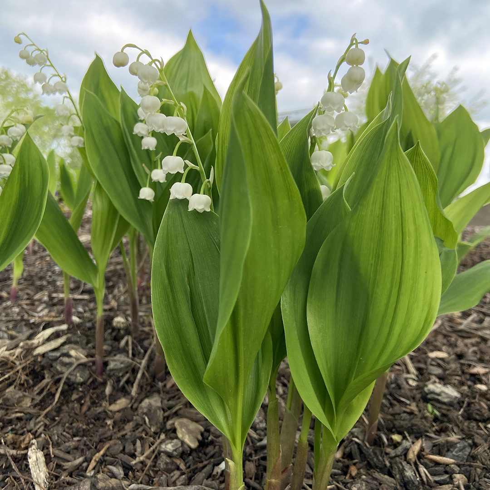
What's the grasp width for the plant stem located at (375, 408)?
0.7 centimeters
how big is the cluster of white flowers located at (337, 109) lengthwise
7.2 centimeters
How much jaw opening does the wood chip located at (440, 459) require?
0.5 centimeters
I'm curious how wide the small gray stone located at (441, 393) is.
1.2 centimeters
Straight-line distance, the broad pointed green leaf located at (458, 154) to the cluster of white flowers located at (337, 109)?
15.2 centimeters
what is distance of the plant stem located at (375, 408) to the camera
33.2 centimeters
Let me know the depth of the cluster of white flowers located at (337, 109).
23.7 centimeters
